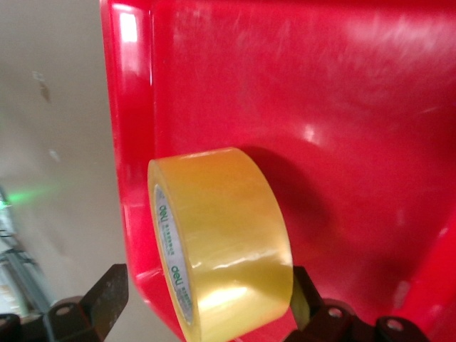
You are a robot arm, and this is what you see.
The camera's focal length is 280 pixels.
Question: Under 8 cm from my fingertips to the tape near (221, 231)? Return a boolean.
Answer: true

